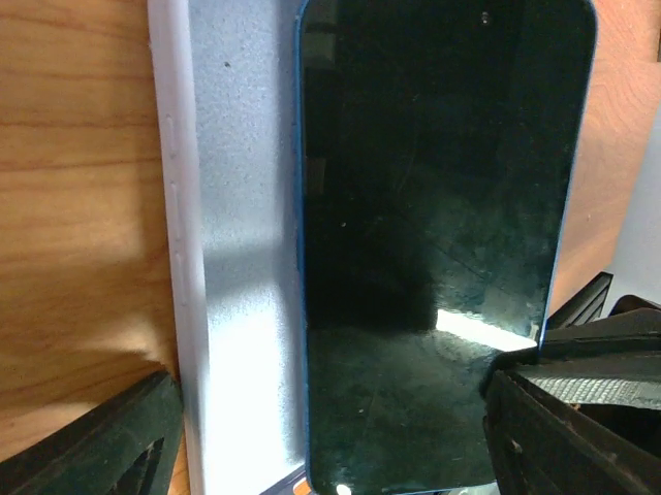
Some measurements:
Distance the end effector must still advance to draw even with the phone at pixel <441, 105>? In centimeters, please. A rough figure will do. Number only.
2

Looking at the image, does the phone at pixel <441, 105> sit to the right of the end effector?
yes

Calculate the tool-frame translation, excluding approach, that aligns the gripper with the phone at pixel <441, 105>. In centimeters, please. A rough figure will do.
right: 2 / up: 6

